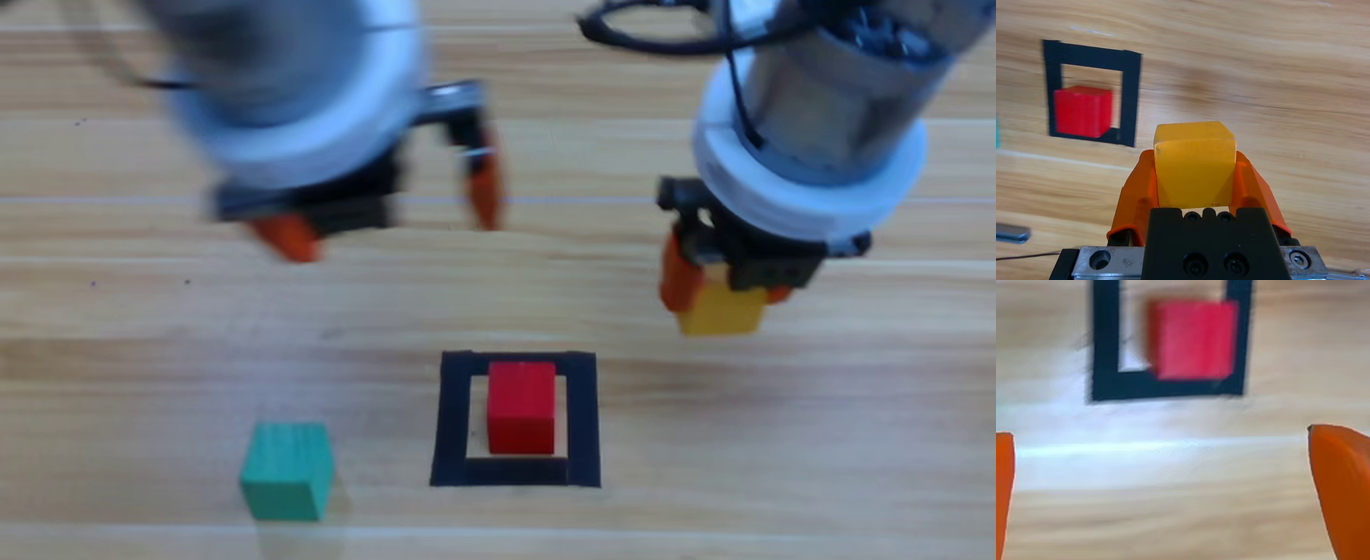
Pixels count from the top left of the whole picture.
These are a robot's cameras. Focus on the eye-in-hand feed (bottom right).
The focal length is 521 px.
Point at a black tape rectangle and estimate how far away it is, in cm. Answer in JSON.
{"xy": [1105, 317], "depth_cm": 30.5}
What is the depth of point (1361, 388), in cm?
34.9
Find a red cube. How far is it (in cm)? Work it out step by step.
Location: (1192, 338)
Edges: (1191, 299), (1191, 379)
Span in the image = 379 - 299 = 80 px
Real span ≈ 4.3 cm
Depth = focal length × real span / span in the image = 521 × 4.3 / 80 = 28.0 cm
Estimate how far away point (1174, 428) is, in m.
0.332
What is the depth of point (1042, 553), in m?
0.338
